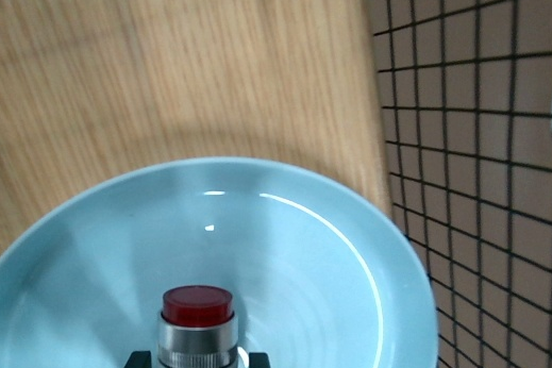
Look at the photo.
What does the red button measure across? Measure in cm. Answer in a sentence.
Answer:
The physical width of the red button comes out to 2.2 centimetres.
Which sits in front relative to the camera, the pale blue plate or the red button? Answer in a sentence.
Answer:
Comparing the pale blue plate and the red button, the smaller distance from the camera belongs to the red button.
